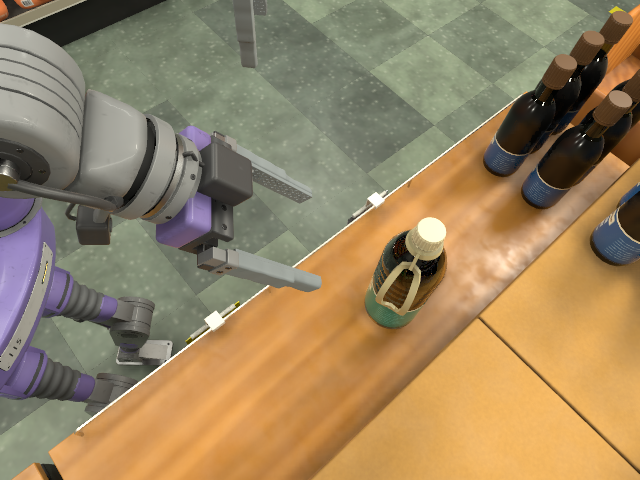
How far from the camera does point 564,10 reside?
2.572m

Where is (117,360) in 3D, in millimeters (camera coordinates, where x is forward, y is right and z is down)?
(1534, -673, 400)

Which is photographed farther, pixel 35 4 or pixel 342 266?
pixel 35 4

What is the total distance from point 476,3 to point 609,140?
210.0 centimetres

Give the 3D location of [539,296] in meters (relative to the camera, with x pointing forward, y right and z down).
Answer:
(0.699, 0.332, 0.086)

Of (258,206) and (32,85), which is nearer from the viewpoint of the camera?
(32,85)

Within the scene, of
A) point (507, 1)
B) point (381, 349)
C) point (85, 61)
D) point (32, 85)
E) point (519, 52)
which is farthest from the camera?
point (507, 1)

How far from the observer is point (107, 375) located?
43.67 inches

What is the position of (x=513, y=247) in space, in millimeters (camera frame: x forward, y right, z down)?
(886, 371, 14)

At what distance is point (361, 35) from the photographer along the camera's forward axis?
2.381 meters

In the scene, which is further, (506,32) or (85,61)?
(506,32)

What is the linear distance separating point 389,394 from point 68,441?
0.493 metres

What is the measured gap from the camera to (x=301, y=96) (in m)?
2.161

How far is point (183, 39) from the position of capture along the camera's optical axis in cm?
229.4

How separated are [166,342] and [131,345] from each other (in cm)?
28.8

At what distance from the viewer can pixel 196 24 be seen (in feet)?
7.709

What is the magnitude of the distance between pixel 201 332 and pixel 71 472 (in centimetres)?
26.5

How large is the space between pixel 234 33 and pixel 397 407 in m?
2.203

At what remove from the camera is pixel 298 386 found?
29.29 inches

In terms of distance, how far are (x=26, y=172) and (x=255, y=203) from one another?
1643 mm

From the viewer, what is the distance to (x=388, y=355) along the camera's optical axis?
776mm

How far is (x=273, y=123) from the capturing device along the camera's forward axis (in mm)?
2076

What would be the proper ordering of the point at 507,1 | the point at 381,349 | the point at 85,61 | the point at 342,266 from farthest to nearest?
the point at 507,1, the point at 85,61, the point at 342,266, the point at 381,349
